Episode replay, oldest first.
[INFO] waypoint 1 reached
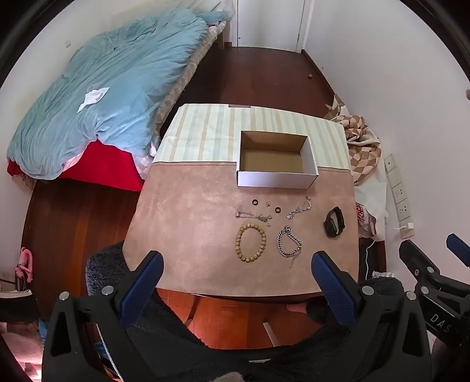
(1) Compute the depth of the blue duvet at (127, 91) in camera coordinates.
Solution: 407 millimeters
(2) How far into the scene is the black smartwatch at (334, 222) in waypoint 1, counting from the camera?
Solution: 399 millimeters
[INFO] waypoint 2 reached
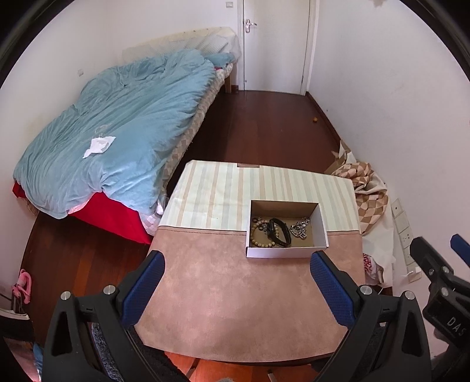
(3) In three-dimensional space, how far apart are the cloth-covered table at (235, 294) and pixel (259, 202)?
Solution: 221 millimeters
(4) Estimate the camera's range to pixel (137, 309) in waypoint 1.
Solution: 69 millimeters
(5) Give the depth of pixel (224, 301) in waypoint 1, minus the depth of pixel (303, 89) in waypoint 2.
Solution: -1340 millimeters
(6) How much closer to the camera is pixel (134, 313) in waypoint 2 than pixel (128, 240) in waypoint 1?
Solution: 313 millimeters
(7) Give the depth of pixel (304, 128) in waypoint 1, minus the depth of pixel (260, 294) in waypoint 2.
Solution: 162 millimeters
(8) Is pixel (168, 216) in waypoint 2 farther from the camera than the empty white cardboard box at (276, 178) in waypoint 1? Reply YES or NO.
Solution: YES
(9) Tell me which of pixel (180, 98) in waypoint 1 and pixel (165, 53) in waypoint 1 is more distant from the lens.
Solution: pixel (180, 98) in waypoint 1
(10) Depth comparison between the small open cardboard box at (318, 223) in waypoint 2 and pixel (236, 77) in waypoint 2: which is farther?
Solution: pixel (236, 77) in waypoint 2
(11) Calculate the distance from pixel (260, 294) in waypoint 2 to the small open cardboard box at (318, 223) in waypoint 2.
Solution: 217 millimeters
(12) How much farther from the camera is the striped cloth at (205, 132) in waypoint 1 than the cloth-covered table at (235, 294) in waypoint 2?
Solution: 146 millimeters
